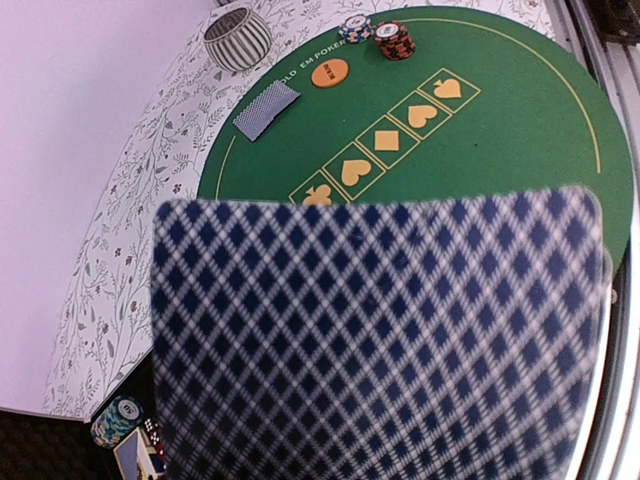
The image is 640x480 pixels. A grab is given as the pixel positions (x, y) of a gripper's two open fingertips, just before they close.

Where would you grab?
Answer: [[371, 54], [421, 40]]

